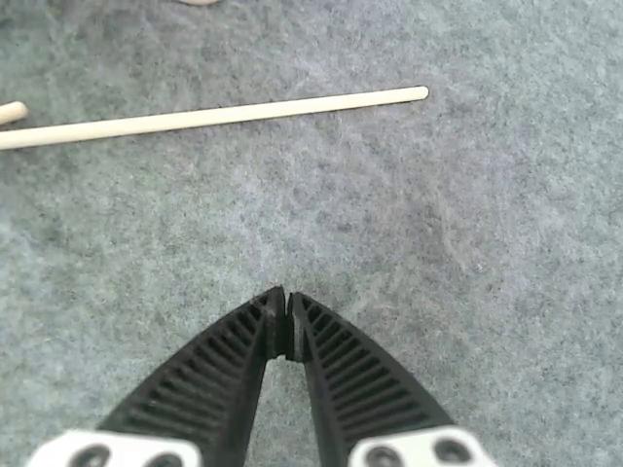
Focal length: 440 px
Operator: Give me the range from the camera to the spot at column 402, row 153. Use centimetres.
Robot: The camera is 19.4 centimetres from the spot at column 402, row 153.
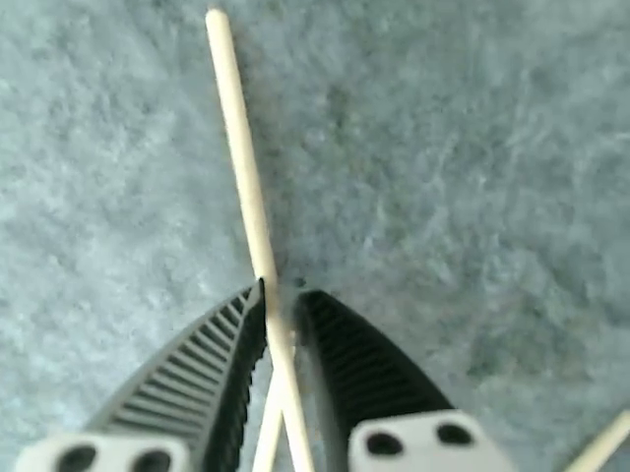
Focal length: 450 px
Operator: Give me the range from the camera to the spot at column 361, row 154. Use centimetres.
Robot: The camera is 13.0 centimetres from the spot at column 361, row 154.
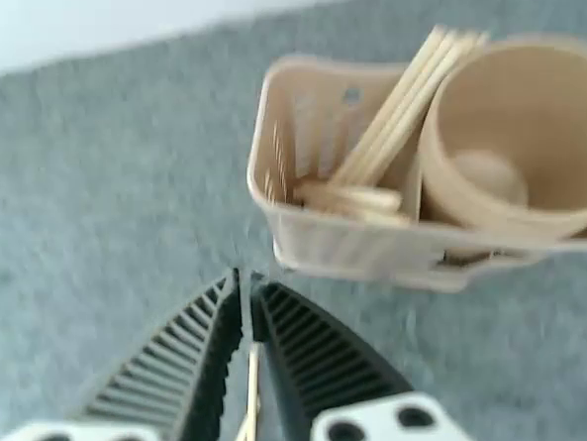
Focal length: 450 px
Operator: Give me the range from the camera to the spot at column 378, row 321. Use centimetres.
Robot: The camera is 28.8 centimetres from the spot at column 378, row 321.
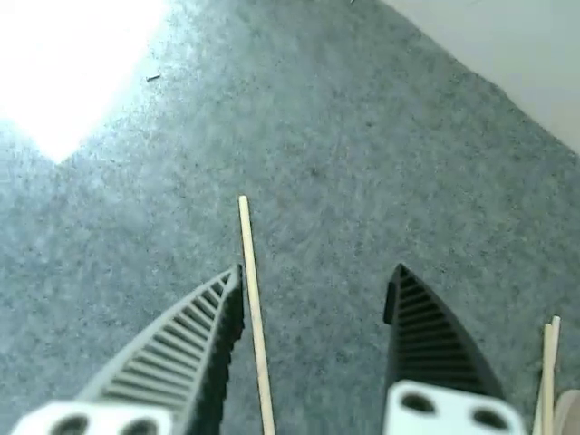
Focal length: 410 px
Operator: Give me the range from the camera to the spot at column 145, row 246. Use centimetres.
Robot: The camera is 21.4 centimetres from the spot at column 145, row 246.
